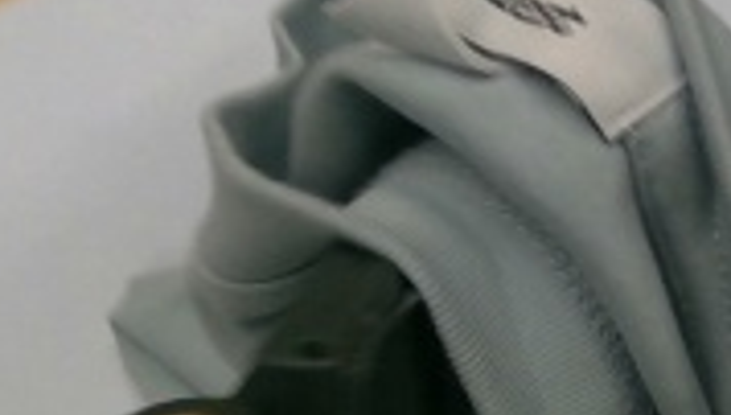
The direct distance between the white label at (548,26) and the cloth at (683,195) works out to 27 millimeters.
Taking depth into account, the spot at pixel (129,22) and the spot at pixel (498,248) are 276 millimeters apart.
From the lens, the cloth at (683,195) is about 88 millimeters away.
Measured from the camera, the white label at (548,26) is 102 millimeters away.
